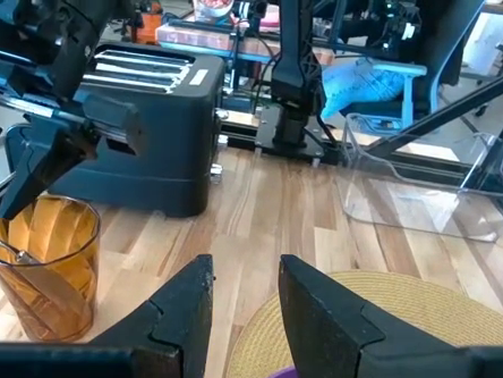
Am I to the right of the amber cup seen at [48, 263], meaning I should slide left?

Yes

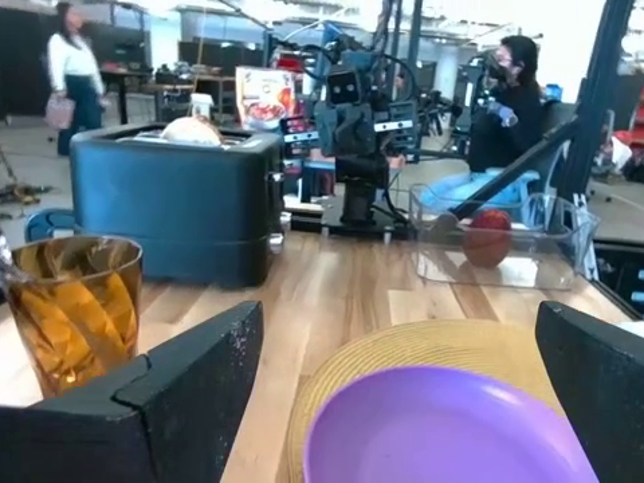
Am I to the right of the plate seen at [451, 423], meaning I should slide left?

No

